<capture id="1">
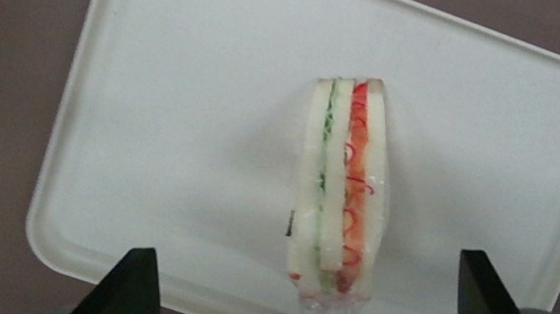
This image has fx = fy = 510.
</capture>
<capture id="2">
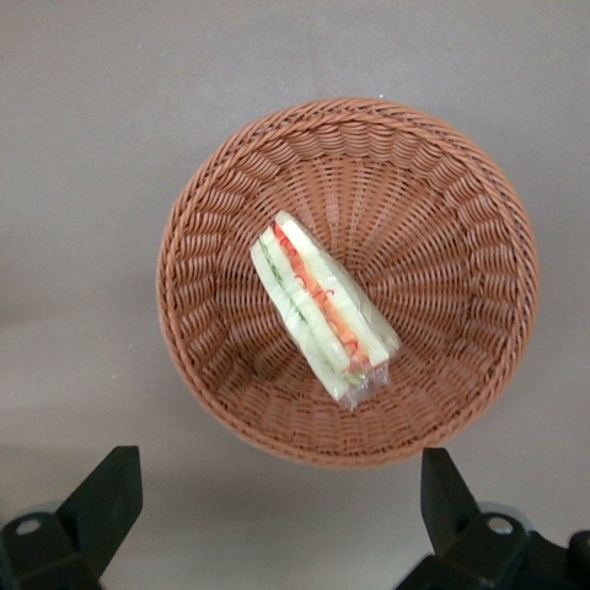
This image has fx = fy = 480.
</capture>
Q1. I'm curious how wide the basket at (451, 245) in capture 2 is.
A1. 28.8 cm

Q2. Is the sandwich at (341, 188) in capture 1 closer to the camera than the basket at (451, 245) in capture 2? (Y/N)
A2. Y

